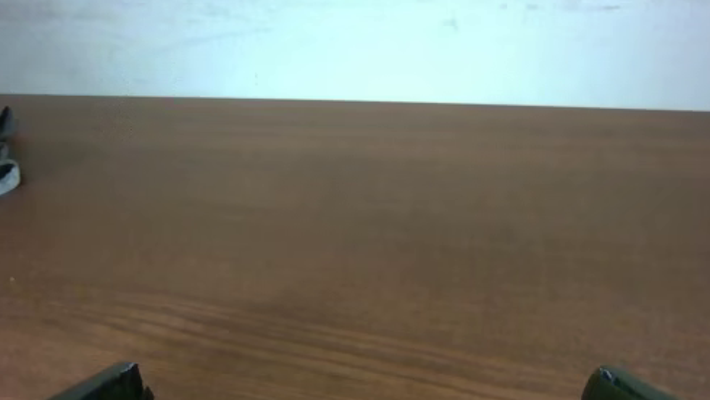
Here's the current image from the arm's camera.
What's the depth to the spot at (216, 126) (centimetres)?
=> roughly 61.0 centimetres
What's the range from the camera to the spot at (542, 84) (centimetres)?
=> roughly 56.7 centimetres
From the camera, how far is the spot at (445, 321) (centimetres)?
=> roughly 31.3 centimetres
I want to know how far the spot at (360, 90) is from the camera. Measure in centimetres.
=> roughly 63.2 centimetres
